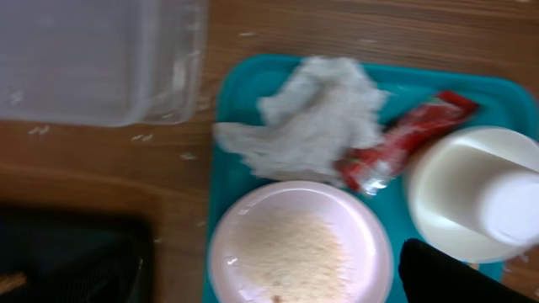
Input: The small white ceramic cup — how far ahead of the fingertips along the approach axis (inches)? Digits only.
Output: 3.8
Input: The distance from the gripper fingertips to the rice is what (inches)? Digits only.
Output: 8.3
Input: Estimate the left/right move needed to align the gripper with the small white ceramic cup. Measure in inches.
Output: right 6.4
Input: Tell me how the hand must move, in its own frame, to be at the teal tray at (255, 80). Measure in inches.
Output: left 0.6, then up 0.6, then forward 8.3
